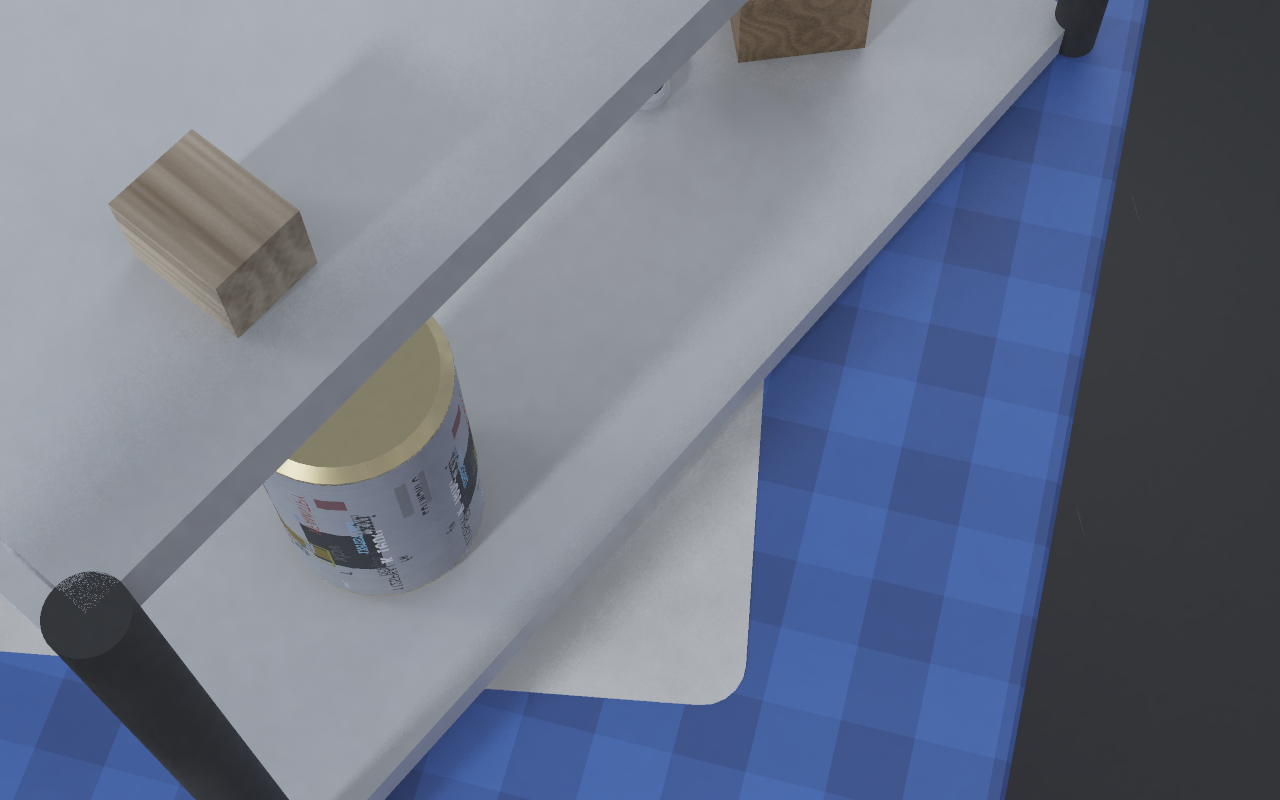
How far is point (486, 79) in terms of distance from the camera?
0.47m

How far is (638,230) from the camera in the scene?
2.453ft

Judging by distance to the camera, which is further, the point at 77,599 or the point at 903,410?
the point at 903,410

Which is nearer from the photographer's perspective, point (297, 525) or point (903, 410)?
point (297, 525)

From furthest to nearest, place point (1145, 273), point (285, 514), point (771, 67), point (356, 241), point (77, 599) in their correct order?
point (1145, 273)
point (771, 67)
point (285, 514)
point (356, 241)
point (77, 599)

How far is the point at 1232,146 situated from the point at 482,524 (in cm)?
123.3

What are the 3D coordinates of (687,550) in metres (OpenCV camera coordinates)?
(0.018, 0.057, 0.704)

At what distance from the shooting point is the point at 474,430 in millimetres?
710

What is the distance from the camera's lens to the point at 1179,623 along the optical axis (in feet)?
5.00

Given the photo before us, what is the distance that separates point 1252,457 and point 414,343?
115.4 cm

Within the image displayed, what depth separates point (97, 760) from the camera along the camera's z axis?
0.67 m

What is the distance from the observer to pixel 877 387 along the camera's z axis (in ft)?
2.41

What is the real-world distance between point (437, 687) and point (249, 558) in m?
0.09

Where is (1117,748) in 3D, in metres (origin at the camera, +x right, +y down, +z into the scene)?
(0.380, 0.277, 1.479)

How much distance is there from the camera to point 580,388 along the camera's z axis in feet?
2.35

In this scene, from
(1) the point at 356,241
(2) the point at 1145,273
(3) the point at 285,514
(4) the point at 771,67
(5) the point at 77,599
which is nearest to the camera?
(5) the point at 77,599

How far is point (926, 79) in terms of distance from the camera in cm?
77.7

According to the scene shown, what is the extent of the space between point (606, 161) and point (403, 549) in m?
0.20

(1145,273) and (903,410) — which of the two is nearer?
(903,410)

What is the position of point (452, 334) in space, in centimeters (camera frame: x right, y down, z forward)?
(-7.4, -2.6, 72.9)

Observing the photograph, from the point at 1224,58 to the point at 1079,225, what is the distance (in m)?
1.10

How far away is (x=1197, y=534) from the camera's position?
5.111 ft

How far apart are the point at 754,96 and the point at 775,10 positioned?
0.04 m
